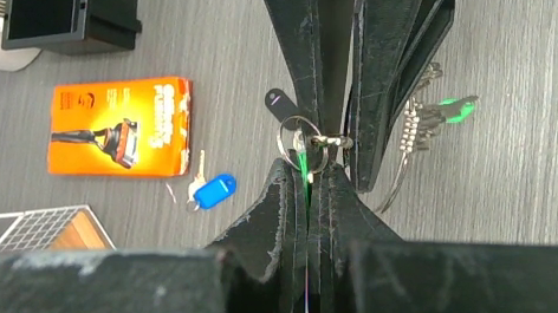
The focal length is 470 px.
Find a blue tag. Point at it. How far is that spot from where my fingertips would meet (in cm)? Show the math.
Where the fingertips would meet: at (311, 171), depth ≈ 14.9 cm
Blue tag: at (221, 186), depth ≈ 45.1 cm
Forward = object depth - fingertip depth = 45.1 - 14.9 = 30.2 cm
Right of the fingertips ≈ -9.4 cm
Down from the fingertips ≈ 5.1 cm
Distance = sqrt(forward^2 + right^2 + down^2) = sqrt(30.2^2 + (-9.4)^2 + 5.1^2) = 32.0 cm
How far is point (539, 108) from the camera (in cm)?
36.2
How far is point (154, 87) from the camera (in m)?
0.473
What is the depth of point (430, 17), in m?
0.159
